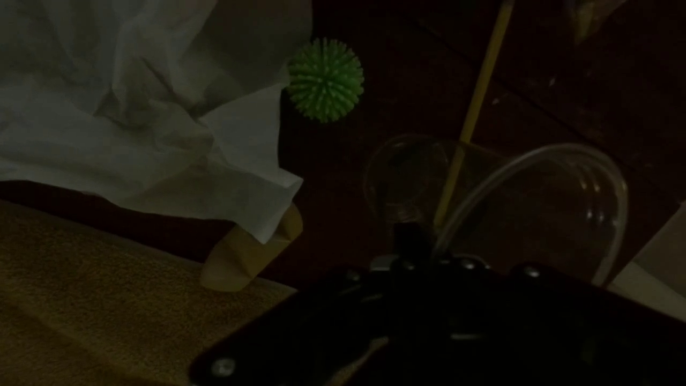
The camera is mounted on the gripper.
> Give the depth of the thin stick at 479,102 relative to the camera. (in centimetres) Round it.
24cm or so.
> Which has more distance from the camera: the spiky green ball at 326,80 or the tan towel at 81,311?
The tan towel is more distant.
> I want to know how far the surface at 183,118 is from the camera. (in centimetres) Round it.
About 18cm.
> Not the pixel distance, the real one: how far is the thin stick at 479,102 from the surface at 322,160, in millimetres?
I get 102mm.
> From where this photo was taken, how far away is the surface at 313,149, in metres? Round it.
Maybe 0.23m.
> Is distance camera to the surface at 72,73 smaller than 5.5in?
No.
